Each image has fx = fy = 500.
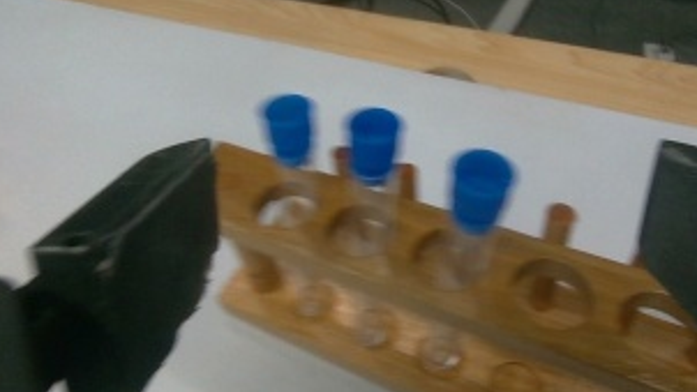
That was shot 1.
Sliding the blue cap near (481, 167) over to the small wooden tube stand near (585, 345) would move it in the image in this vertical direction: down.
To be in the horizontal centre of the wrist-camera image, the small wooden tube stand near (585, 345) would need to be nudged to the left.
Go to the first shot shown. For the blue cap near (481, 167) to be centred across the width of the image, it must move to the left.
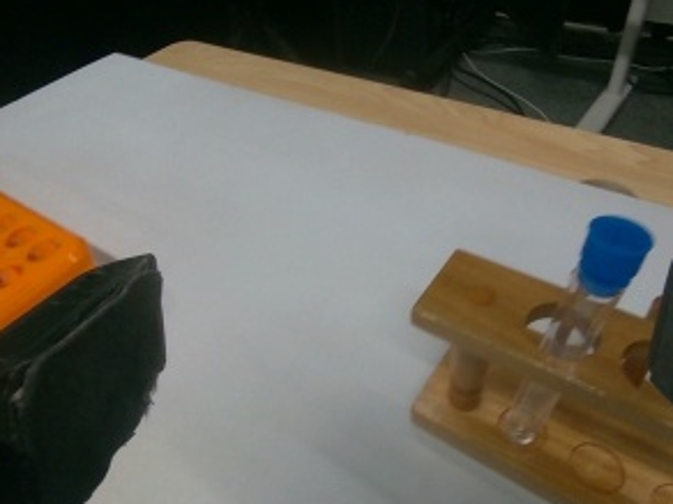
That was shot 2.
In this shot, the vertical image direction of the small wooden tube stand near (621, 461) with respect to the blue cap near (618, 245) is down.
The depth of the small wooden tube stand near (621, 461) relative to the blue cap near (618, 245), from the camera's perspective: farther.
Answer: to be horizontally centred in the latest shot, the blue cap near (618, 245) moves left.
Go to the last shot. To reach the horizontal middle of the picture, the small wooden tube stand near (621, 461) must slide left.
